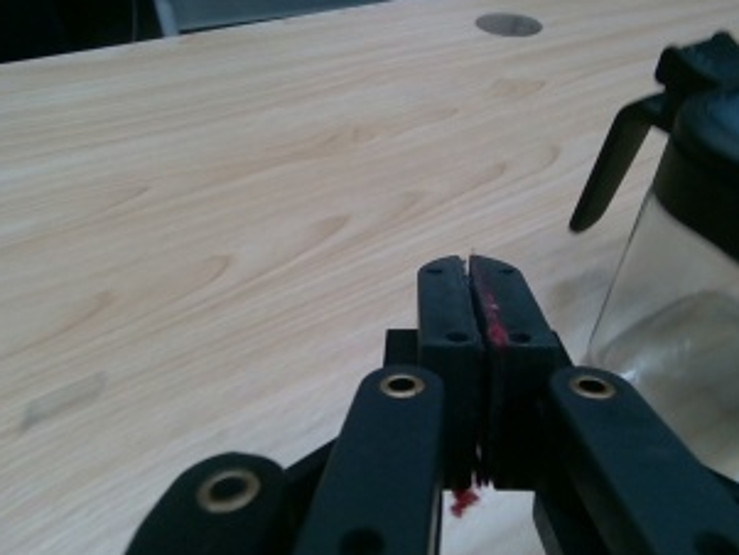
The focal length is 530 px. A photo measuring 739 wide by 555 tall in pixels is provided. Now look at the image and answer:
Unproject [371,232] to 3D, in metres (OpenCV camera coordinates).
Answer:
(0.001, -0.018, 0.216)

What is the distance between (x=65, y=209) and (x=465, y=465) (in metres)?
0.218

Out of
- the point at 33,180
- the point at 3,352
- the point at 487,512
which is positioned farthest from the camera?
the point at 33,180

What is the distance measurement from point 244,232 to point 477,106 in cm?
15.3

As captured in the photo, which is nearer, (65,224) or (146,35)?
(65,224)

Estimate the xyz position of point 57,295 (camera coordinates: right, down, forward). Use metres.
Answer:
(-0.109, 0.006, 0.196)

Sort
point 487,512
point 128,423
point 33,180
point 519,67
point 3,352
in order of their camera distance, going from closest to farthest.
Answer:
point 487,512 → point 128,423 → point 3,352 → point 33,180 → point 519,67

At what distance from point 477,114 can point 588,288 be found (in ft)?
0.445

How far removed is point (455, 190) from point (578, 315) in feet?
0.273

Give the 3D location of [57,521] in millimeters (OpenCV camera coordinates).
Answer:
(-77, 61, 140)

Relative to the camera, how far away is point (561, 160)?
0.252m

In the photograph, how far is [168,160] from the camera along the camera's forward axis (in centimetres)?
25.8

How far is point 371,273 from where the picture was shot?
199mm

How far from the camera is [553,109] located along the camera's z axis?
0.946 ft

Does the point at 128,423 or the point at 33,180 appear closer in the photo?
the point at 128,423

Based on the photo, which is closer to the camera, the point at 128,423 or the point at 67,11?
the point at 128,423

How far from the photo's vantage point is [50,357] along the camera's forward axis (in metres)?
0.177

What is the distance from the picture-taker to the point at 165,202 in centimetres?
23.4

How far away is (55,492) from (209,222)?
0.113 meters

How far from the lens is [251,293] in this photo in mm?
194

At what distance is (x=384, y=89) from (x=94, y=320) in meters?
0.200

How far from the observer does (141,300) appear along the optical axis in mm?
194

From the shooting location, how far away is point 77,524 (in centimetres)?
13.9
